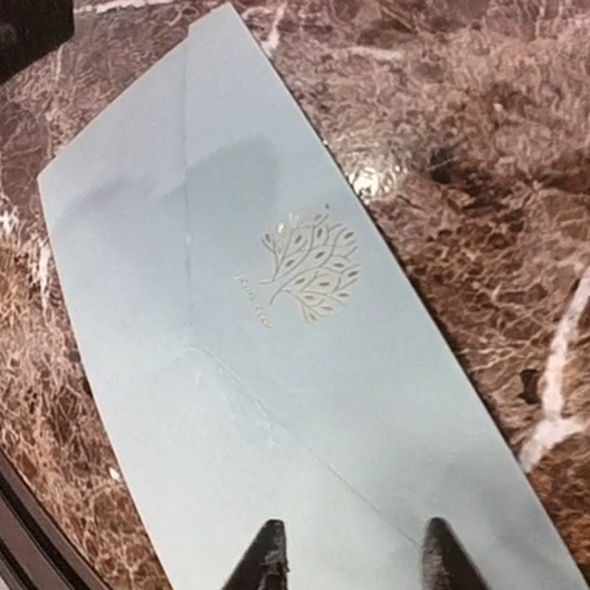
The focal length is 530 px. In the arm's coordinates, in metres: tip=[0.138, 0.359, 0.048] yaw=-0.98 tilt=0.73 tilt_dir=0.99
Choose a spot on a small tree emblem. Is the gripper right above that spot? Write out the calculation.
Small tree emblem: at (302, 268)
Where the gripper would land: (397, 507)
Error right in the image ≈ -0.026 m
Error up in the image ≈ 0.063 m
Image right, in the arm's axes = (cos(yaw), sin(yaw)) = (cos(-0.98), sin(-0.98)) = (0.557, -0.830)
Image up, in the arm's axes = (-sin(yaw), cos(yaw)) = (0.830, 0.557)
Move = error right × image right + error up × image up = -0.026 × (0.557, -0.830) + 0.063 × (0.830, 0.557) = (0.038, 0.057) m
Goal = tip + move = (0.138, 0.359) + (0.038, 0.057) = (0.176, 0.416) m
Distance to move = √(0.038² + 0.057²) = 0.069 m
Lined up (within 0.02 m)? 0.069 ≥ 0.02, so no
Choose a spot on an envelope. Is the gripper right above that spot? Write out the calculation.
Envelope: at (259, 364)
Where the gripper would land: (397, 507)
Error right in the image ≈ -0.039 m
Error up in the image ≈ 0.037 m
Image right, in the arm's axes = (cos(yaw), sin(yaw)) = (cos(-0.98), sin(-0.98)) = (0.557, -0.830)
Image up, in the arm's axes = (-sin(yaw), cos(yaw)) = (0.830, 0.557)
Move = error right × image right + error up × image up = -0.039 × (0.557, -0.830) + 0.037 × (0.830, 0.557) = (0.009, 0.053) m
Goal = tip + move = (0.138, 0.359) + (0.009, 0.053) = (0.147, 0.412) m
Distance to move = √(0.009² + 0.053²) = 0.054 m
Lined up (within 0.02 m)? 0.054 ≥ 0.02, so no
